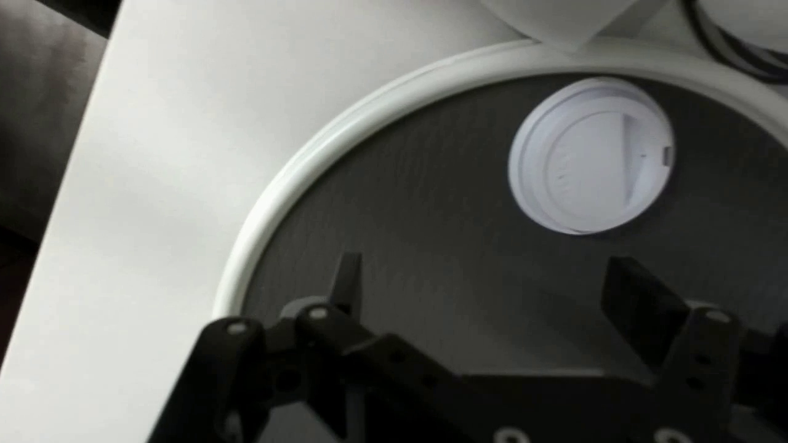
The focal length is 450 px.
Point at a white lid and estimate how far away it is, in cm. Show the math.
Pixel: (592, 146)
Edge pixels: (538, 105), (643, 210)
Apparent size = √((643 − 538)² + (210 − 105)²) = 148 px
Real size ≈ 8.4 cm
Depth = focal length × real size ÷ apparent size = 450 × 8.4 ÷ 148 = 25.5 cm
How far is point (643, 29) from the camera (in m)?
0.254
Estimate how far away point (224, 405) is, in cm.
8.3
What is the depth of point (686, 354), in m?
0.093
